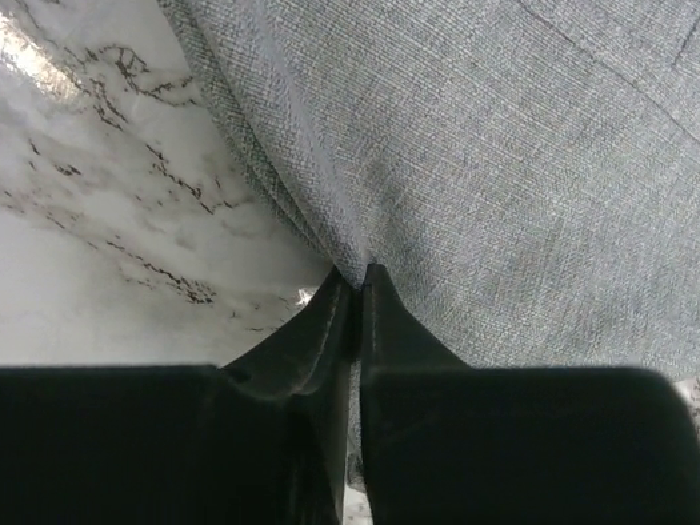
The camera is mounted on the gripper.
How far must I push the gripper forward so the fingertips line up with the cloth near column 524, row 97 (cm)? 3 centimeters.
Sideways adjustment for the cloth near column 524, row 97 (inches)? 2 inches right.
